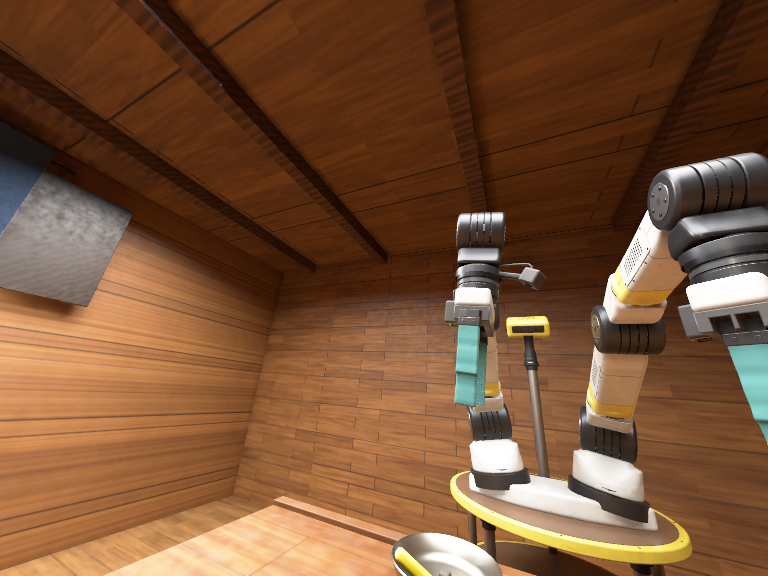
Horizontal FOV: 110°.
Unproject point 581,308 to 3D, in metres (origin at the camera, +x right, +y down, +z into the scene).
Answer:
(1.579, 0.164, 2.160)

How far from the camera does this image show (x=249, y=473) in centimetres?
288.8

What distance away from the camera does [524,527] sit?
0.613m

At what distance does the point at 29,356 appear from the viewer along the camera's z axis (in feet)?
5.734

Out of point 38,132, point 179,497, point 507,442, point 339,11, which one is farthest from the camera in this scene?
point 179,497

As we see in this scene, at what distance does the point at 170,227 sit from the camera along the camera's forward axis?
2.553 metres

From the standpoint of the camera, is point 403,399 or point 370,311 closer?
point 403,399

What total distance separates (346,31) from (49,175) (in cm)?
218.6

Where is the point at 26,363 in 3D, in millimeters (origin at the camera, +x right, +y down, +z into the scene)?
(-2296, 485, 1735)

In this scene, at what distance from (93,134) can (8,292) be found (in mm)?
1128

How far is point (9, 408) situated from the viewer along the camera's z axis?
166.3 centimetres

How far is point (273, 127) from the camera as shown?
1617mm

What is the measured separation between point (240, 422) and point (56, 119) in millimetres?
2930

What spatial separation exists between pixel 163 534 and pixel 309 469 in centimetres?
112.4

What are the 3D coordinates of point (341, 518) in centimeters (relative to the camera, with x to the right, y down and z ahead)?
(-10.3, 55.7, 65.3)

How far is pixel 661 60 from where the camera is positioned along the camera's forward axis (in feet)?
3.882

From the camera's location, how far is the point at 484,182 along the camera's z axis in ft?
6.324

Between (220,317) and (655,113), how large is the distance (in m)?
3.723

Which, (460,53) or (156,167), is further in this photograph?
(156,167)

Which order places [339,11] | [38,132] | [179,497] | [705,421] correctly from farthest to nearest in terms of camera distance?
[179,497] > [38,132] > [705,421] > [339,11]

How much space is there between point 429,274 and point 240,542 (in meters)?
2.505

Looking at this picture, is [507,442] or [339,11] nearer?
[507,442]

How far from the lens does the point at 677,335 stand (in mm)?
1867
